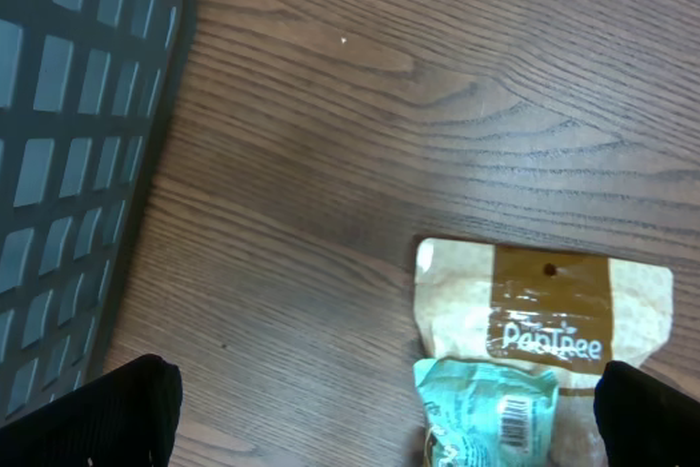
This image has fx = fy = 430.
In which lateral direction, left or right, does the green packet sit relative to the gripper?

right

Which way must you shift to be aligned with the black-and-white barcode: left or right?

right

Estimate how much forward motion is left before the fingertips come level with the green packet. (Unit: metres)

0.103

